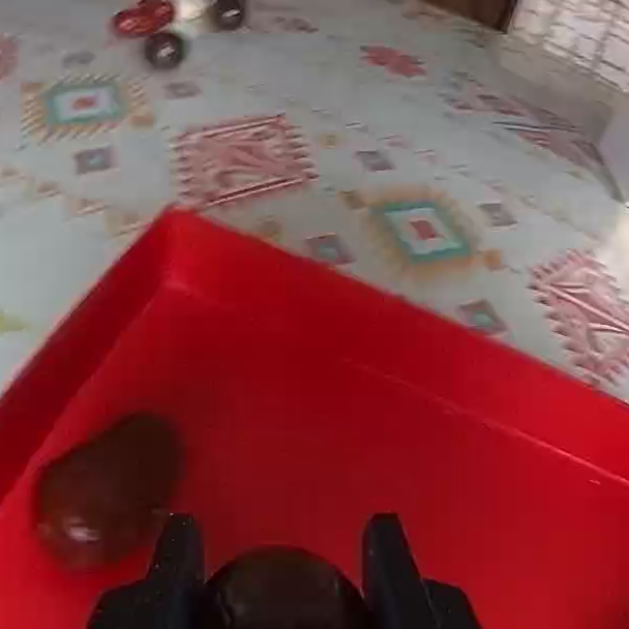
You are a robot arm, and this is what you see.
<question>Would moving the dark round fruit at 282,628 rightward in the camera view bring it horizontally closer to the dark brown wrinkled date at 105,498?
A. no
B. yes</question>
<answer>A.</answer>
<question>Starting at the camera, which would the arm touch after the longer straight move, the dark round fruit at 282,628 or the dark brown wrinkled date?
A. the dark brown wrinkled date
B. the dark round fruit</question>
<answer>A.</answer>
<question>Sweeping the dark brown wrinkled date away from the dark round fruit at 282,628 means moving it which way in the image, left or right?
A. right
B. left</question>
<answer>B.</answer>
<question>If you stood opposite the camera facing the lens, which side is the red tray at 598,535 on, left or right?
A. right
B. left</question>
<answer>B.</answer>
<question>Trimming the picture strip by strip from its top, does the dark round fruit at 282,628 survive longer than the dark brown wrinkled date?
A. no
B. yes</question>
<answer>B.</answer>
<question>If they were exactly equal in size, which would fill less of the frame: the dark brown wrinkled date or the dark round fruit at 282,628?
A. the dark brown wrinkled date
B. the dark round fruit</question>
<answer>A.</answer>
